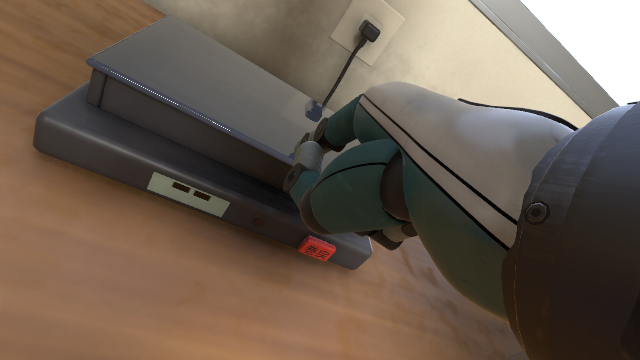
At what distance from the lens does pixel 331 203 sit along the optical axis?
106 millimetres

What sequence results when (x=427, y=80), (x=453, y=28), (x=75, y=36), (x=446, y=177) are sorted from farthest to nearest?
(x=427, y=80) → (x=453, y=28) → (x=75, y=36) → (x=446, y=177)

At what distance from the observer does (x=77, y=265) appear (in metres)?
0.152

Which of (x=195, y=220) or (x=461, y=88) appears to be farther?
(x=461, y=88)

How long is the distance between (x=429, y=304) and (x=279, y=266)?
165 mm

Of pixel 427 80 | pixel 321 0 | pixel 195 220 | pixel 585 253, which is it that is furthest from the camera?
pixel 427 80

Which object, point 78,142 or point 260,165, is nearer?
point 78,142

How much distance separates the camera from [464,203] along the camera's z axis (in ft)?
0.205

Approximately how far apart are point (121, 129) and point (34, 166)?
48 mm

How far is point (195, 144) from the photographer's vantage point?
21.0cm

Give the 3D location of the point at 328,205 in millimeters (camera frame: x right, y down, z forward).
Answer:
(3, 9, 108)

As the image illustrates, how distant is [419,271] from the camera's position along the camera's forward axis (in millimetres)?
332

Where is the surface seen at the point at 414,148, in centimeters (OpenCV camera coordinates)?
(2.5, -0.8, 8.1)

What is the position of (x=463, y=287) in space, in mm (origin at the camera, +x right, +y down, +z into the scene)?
(32, 24, 68)

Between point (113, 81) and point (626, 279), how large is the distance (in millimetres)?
225

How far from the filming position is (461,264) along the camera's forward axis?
0.215 feet

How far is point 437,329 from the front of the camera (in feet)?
0.913

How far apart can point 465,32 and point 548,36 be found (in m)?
0.184

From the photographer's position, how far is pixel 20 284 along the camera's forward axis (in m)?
0.134

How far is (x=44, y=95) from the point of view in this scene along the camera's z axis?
21.3 centimetres

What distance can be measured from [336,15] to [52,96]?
365 mm

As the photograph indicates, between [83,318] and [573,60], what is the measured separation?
766 mm
